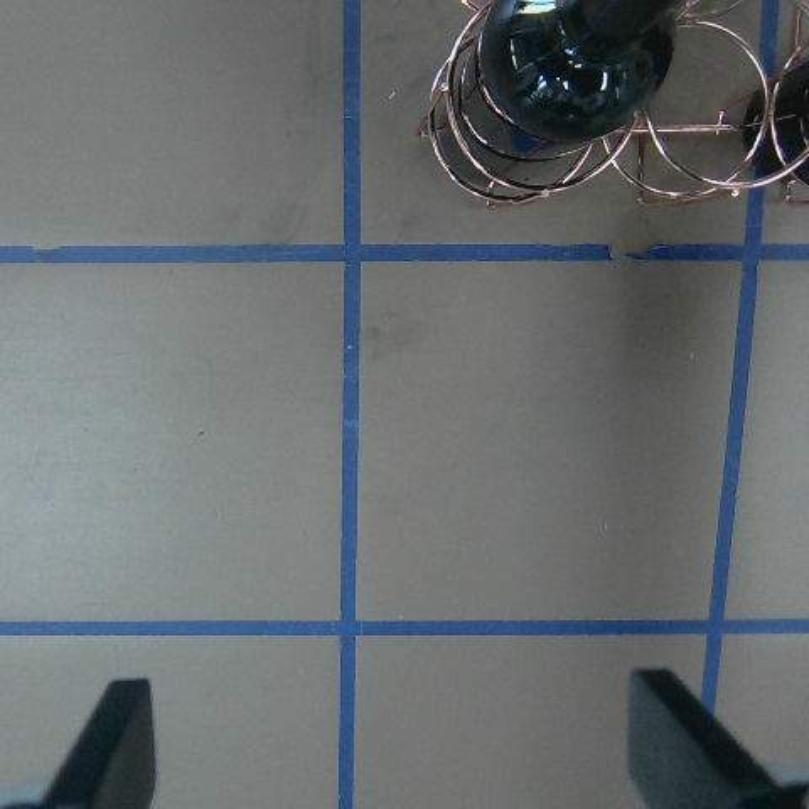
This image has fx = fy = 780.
> Exercise: find the lateral displacement from the fingertips to the bottle at 568,66. [mm] Count right as positive.
73
> Point the gripper at the bottle at 568,66: going by the camera picture, up or down?
up
> How far in the gripper's pointing direction does the bottle at 568,66 lie beyond the fingertips? [mm]
131
